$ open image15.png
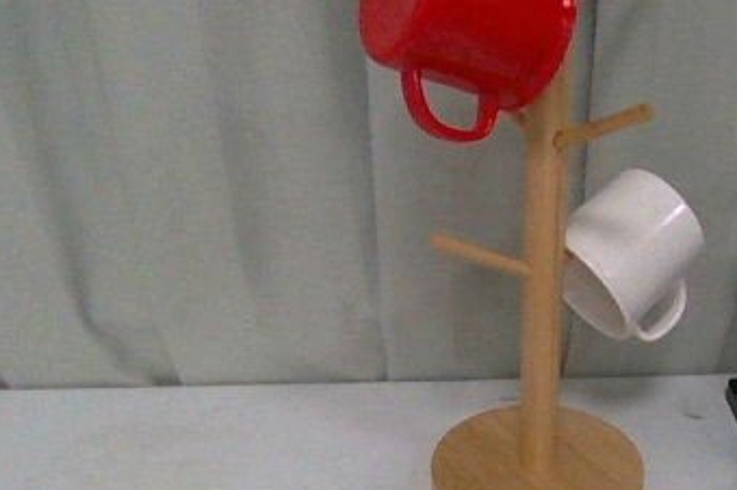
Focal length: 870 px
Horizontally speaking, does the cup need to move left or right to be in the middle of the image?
left
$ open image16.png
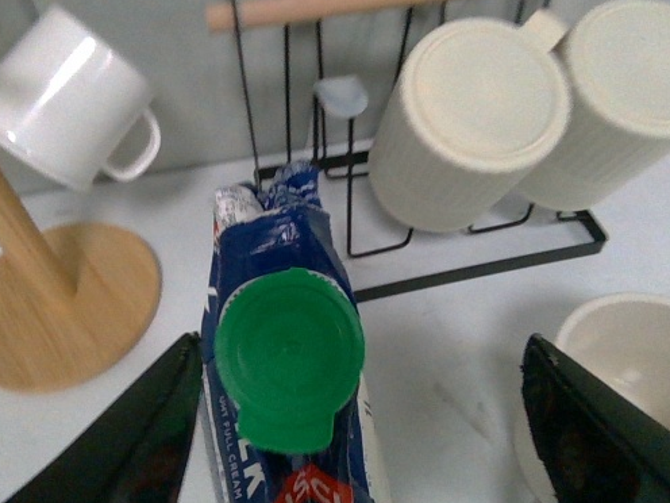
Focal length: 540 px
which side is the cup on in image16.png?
left
